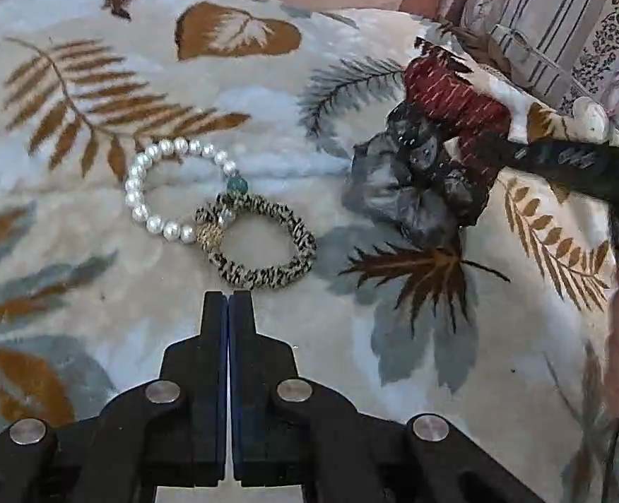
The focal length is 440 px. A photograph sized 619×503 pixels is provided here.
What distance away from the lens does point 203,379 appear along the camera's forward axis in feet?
0.287

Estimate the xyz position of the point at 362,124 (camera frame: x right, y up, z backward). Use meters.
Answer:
(0.044, 0.100, -0.338)

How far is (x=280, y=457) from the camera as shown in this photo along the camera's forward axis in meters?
0.071

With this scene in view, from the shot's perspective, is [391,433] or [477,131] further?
[477,131]

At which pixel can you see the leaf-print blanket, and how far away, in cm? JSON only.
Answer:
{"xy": [62, 113], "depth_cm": 22.2}

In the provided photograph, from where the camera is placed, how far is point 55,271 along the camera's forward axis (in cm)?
16.9

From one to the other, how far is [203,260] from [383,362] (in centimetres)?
10.2

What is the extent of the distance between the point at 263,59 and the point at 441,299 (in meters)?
0.243

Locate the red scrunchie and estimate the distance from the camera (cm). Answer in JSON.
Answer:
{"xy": [451, 95], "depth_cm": 25.6}

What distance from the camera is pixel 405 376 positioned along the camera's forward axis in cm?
21.1

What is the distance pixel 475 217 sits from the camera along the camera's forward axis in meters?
0.284

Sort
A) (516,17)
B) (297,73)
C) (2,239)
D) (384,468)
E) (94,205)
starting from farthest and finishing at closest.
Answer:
(516,17), (297,73), (94,205), (2,239), (384,468)

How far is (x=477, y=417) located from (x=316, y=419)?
0.562 feet

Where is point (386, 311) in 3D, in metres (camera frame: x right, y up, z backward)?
(0.042, -0.033, -0.232)

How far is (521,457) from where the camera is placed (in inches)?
7.90

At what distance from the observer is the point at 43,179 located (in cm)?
19.1

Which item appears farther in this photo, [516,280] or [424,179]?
[516,280]

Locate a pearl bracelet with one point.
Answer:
(160, 187)

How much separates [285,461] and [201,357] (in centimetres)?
3.4

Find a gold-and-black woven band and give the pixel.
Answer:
[263,245]

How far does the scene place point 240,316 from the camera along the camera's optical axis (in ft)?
0.359
